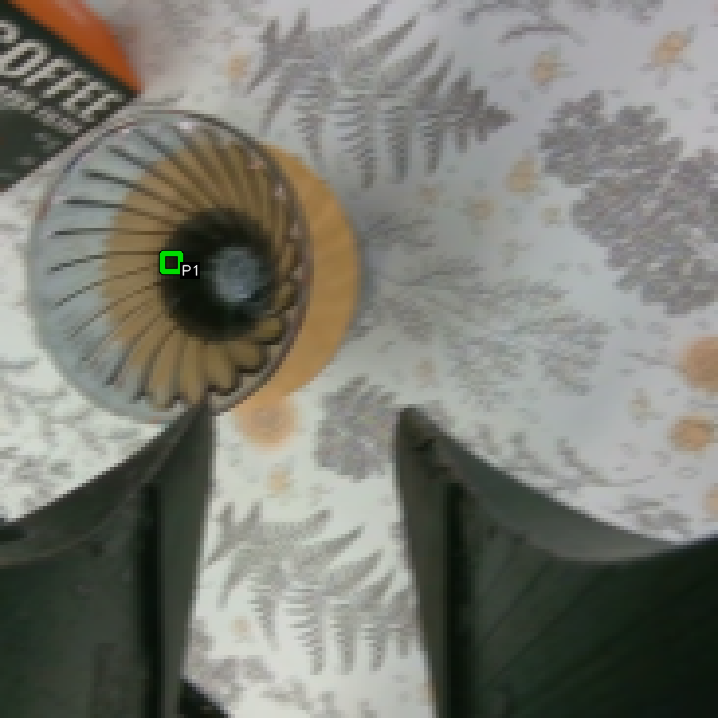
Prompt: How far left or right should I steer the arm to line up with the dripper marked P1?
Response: 59 mm to the left.

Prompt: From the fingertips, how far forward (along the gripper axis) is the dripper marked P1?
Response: Around 121 mm.

